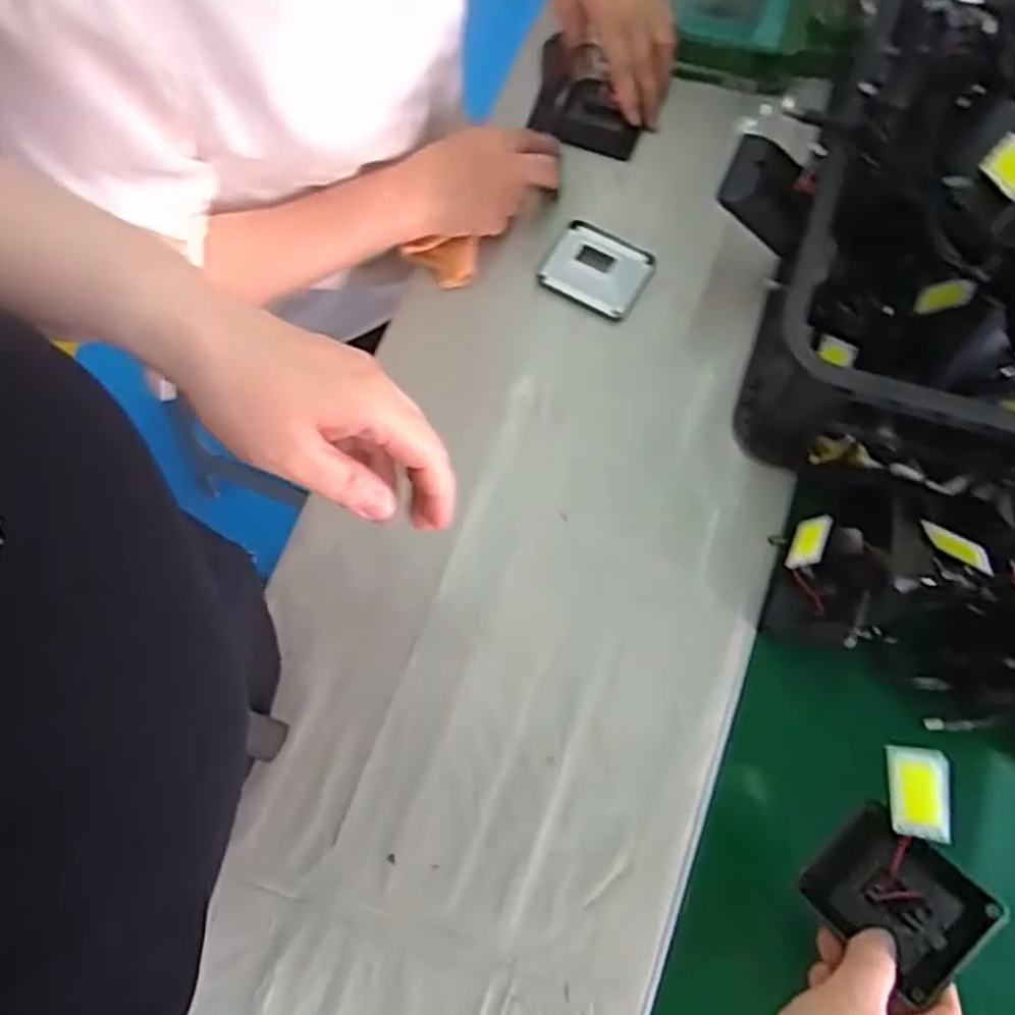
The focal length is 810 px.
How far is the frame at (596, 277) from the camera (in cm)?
65.0
